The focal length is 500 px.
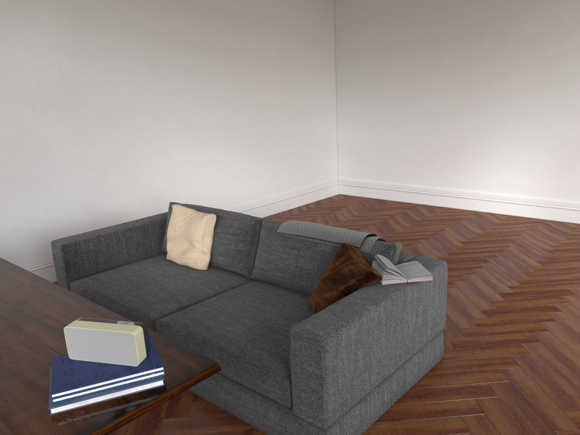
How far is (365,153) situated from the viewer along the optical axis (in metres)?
7.61

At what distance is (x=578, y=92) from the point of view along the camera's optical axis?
18.3 ft

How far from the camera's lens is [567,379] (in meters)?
2.88

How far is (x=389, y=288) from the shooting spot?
2.62 meters

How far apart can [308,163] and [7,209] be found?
13.7ft

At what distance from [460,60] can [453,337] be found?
13.9 feet

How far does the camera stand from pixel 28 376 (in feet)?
5.76

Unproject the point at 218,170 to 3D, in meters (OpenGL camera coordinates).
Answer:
(-0.88, 0.71, -6.16)

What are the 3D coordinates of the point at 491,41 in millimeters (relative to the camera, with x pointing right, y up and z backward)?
(2429, 2254, -6059)

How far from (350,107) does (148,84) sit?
11.0 ft

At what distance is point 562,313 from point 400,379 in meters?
1.69

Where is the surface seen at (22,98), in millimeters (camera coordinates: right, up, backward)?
(-2334, 1135, -4379)

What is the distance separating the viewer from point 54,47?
4.51 metres

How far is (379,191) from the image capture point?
7575mm

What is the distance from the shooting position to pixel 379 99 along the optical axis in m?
7.25

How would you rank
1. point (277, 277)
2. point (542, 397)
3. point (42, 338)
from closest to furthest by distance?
point (42, 338), point (542, 397), point (277, 277)

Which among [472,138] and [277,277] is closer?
[277,277]

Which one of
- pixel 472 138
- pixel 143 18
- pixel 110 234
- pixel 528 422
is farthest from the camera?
pixel 472 138

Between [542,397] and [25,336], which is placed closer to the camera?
[25,336]

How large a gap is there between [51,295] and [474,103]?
5577 mm

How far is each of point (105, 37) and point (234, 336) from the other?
3.55 m

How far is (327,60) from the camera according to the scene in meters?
7.42

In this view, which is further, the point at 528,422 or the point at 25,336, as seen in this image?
the point at 528,422
